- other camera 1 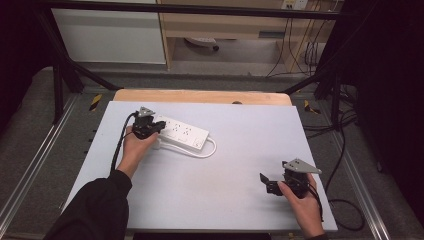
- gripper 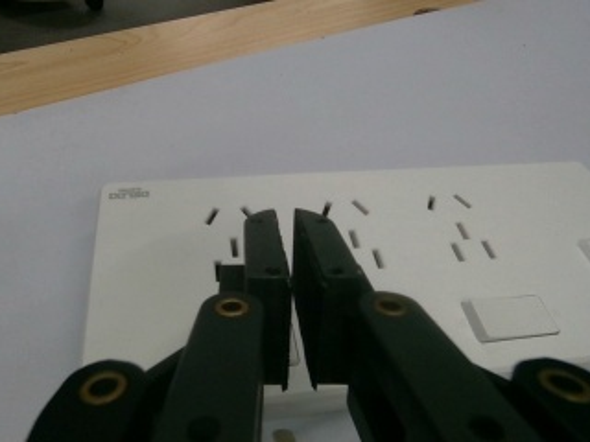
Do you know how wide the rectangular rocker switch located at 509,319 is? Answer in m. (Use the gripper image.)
0.014
